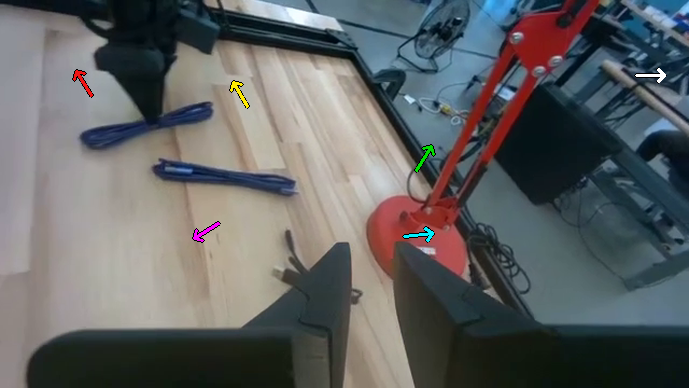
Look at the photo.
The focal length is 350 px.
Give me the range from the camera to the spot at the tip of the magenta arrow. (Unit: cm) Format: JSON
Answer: {"result_cm": 37.5}
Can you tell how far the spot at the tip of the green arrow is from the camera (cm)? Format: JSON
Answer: {"result_cm": 238.1}
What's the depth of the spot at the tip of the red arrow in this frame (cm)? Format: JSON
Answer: {"result_cm": 45.1}
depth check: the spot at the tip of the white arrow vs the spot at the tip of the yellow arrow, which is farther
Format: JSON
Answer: {"result": "spot at the tip of the white arrow"}
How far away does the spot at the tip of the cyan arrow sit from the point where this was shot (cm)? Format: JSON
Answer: {"result_cm": 48.8}
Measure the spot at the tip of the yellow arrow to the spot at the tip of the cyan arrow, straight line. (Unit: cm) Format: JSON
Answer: {"result_cm": 39.2}
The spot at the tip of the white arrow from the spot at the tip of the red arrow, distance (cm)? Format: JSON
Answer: {"result_cm": 333.0}
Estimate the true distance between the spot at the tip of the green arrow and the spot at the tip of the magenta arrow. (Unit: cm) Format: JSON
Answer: {"result_cm": 218.5}
